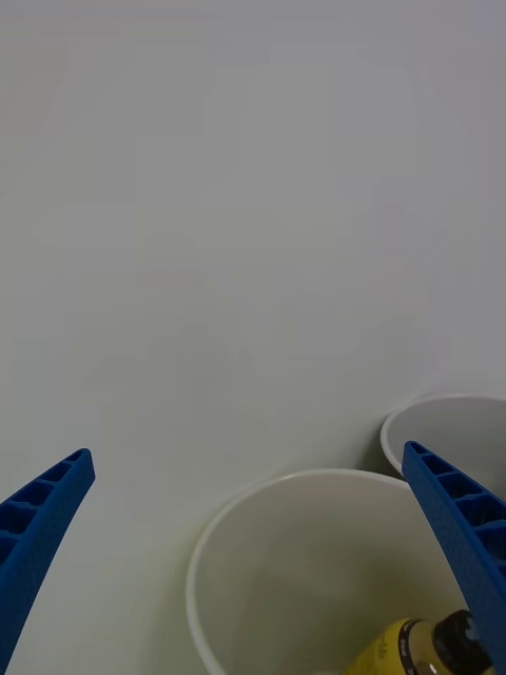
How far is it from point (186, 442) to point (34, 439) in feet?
0.337

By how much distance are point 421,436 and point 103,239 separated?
1.274 ft

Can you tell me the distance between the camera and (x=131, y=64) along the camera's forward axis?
0.239 m

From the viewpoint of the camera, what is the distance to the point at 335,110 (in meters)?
0.333

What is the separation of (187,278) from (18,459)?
0.150 meters

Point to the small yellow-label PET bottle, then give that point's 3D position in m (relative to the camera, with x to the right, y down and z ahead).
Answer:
(423, 648), at (0.108, 0.194, 0.258)

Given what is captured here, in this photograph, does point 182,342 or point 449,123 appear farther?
point 449,123

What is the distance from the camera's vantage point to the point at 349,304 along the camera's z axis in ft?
1.250

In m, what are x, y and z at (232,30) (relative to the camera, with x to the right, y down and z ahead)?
(-0.013, -0.205, 0.271)

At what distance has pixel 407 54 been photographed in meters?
0.362

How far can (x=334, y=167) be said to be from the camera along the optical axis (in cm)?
34.2

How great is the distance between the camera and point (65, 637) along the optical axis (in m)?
0.277

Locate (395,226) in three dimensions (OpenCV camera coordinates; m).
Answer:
(0.139, -0.109, 0.398)

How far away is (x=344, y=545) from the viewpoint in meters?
0.364

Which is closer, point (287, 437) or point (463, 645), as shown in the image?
point (463, 645)

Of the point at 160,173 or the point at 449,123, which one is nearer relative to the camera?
the point at 160,173

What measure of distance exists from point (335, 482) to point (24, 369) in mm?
267

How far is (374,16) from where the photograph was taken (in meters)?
0.337
